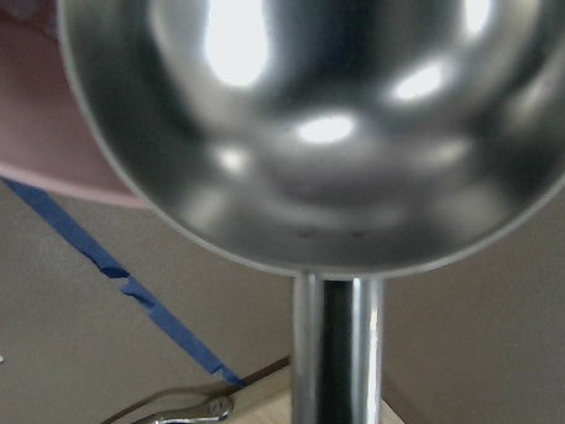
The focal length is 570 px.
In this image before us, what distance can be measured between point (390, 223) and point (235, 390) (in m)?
0.208

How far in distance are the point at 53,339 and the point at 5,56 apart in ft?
0.589

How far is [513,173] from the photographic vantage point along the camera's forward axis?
11.9 cm

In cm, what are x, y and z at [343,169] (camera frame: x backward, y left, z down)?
(-12.3, -1.3, -0.9)

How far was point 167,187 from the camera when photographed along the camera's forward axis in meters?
0.117

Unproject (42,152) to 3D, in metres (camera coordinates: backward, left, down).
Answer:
(-0.123, 0.052, -0.013)

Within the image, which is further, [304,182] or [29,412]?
[29,412]

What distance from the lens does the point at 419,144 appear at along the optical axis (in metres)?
0.124

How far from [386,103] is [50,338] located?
218mm

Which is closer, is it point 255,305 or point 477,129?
point 477,129

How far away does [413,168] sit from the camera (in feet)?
0.402

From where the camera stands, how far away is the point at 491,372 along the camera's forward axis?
30.1cm

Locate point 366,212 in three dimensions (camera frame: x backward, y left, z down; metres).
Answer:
(-0.120, -0.018, 0.000)

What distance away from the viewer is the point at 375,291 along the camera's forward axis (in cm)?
10.5

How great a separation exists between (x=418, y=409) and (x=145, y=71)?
259 millimetres

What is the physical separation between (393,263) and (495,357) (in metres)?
0.216

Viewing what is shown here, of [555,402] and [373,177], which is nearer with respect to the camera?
[373,177]

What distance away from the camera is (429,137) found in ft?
0.406

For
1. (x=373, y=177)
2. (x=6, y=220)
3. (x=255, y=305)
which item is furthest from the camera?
(x=255, y=305)

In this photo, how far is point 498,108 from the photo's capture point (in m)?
0.122

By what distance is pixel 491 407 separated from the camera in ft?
1.036

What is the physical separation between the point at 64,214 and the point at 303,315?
16.5 cm

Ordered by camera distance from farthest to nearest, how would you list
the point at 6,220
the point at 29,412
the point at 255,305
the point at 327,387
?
1. the point at 29,412
2. the point at 255,305
3. the point at 6,220
4. the point at 327,387
